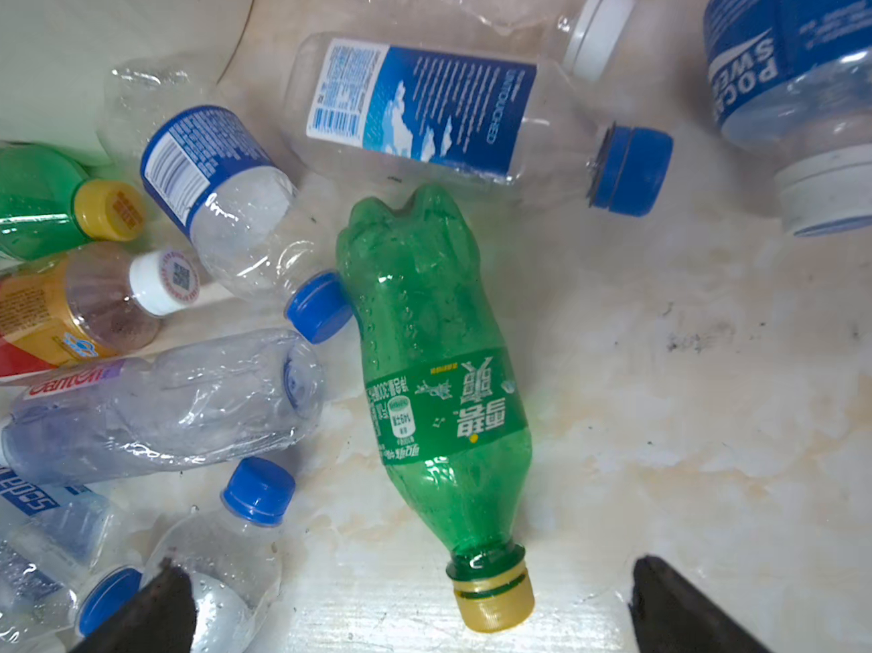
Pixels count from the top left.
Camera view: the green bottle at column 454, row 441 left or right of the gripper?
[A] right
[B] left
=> A
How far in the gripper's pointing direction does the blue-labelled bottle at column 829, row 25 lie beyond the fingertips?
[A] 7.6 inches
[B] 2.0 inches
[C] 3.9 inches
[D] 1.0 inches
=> C
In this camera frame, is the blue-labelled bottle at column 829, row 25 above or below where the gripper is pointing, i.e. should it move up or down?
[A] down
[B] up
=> B
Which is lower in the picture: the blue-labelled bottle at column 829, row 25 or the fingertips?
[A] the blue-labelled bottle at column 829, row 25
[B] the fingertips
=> B
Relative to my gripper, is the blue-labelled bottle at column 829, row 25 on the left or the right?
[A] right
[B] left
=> A
